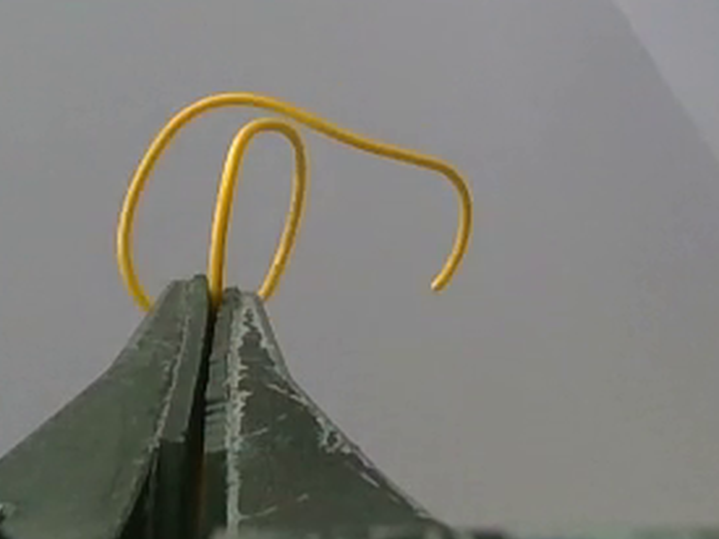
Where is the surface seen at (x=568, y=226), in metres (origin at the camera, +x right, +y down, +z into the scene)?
(0.185, -0.040, 0.930)

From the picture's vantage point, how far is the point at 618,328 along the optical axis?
3.103 ft

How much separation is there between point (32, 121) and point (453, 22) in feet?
1.26

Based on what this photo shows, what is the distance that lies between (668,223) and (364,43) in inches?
13.59

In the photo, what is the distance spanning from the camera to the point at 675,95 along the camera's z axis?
3.327ft

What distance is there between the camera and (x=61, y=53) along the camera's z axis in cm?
72.6

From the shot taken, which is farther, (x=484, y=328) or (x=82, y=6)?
(x=484, y=328)

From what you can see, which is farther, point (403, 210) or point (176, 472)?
point (403, 210)

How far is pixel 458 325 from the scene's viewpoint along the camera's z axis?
87.0 centimetres

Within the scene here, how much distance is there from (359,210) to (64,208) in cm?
24.4

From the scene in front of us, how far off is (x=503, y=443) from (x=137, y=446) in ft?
2.67

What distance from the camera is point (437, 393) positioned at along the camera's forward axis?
856 mm

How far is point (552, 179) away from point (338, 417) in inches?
11.61

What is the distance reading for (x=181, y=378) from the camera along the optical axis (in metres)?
0.10

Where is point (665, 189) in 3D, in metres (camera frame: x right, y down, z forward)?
(0.287, -0.077, 0.987)

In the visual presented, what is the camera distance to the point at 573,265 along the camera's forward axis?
930 millimetres

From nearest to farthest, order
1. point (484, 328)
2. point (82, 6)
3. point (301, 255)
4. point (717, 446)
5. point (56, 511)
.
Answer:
point (56, 511), point (82, 6), point (301, 255), point (484, 328), point (717, 446)

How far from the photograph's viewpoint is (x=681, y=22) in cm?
96.7

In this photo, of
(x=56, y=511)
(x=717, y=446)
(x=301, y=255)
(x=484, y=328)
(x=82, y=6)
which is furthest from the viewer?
(x=717, y=446)

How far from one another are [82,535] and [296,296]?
74.4cm

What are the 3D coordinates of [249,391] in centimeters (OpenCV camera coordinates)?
(-1.1, 1.2, 10.1)

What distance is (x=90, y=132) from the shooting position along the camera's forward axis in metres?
0.73

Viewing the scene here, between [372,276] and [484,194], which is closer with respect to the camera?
[372,276]
